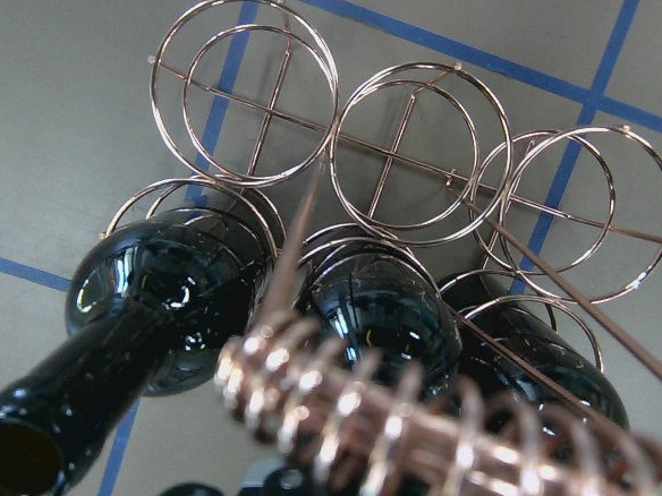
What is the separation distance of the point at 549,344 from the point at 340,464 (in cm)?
14.1

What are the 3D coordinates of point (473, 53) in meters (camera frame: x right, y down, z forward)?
(0.093, -0.128, 0.339)

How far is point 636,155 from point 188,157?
30.5cm

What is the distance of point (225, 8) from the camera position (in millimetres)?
337

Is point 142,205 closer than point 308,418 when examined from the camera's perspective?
No

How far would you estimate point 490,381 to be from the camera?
0.225 meters

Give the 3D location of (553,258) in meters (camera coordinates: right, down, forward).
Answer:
(0.156, 0.008, 0.364)

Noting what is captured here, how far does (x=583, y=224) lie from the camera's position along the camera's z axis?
14.18 inches

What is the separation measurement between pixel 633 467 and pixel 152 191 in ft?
1.022

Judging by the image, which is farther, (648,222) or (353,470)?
(648,222)

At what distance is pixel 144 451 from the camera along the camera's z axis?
396 mm

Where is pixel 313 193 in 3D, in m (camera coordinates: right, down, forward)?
(-0.012, -0.037, 0.353)

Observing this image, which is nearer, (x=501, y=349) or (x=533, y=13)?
(x=501, y=349)

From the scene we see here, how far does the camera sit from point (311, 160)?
332 millimetres

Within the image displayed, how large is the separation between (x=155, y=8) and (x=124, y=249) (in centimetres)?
20.7

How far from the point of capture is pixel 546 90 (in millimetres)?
343

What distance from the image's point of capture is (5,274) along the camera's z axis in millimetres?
373

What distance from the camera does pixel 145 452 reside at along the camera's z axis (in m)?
0.396

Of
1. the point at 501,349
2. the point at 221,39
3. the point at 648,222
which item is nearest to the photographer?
the point at 501,349

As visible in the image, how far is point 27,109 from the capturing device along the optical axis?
35.1cm

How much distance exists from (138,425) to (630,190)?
39.0 centimetres

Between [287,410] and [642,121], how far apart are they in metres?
0.327

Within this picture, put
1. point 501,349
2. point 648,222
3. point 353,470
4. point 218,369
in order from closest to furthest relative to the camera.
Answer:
1. point 353,470
2. point 218,369
3. point 501,349
4. point 648,222
